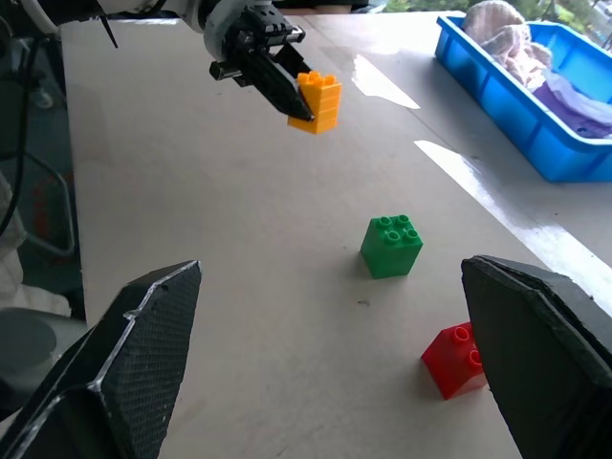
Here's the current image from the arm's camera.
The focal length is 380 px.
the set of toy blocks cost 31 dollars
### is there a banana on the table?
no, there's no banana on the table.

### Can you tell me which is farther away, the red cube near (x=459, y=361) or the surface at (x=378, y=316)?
The surface at (x=378, y=316).

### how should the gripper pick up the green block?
grip it gently by opposite sides

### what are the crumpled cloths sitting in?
a blue plastic tray

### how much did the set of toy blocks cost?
31 dollars

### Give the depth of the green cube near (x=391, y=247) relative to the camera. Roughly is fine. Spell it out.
Two hundred sixty-nine millimetres.

